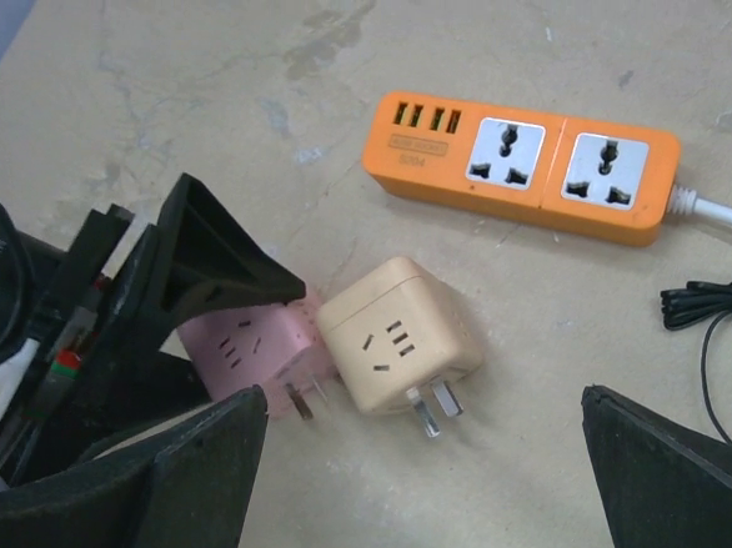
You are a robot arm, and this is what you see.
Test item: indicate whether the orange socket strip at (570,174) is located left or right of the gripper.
For the orange socket strip at (570,174), it's right.
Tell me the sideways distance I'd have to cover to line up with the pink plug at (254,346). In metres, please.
Estimate: 0.084 metres to the left.
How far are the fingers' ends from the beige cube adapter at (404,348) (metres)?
About 0.095 metres from the beige cube adapter at (404,348).
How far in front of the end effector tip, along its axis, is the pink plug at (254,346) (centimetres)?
Around 8.5 centimetres to go.
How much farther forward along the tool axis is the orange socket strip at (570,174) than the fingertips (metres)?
Roughly 0.142 metres.
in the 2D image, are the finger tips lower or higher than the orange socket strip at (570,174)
In the 2D image, the finger tips appear lower than the orange socket strip at (570,174).
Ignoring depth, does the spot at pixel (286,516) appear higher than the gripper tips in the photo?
No.
